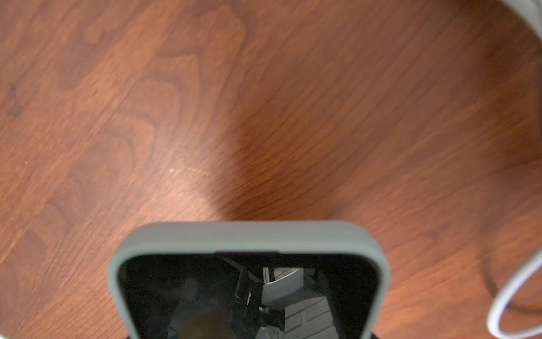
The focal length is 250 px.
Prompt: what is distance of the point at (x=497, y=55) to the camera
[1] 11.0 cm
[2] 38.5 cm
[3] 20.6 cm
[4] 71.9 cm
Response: [1]

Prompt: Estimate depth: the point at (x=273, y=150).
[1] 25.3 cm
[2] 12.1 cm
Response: [2]

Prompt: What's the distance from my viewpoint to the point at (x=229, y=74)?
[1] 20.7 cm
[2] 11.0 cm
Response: [2]

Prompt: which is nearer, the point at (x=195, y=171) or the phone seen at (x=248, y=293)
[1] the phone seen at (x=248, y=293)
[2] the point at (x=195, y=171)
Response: [1]

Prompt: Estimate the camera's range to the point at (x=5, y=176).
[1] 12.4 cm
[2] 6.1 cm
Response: [1]

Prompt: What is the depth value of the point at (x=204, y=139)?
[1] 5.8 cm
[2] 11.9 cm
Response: [2]

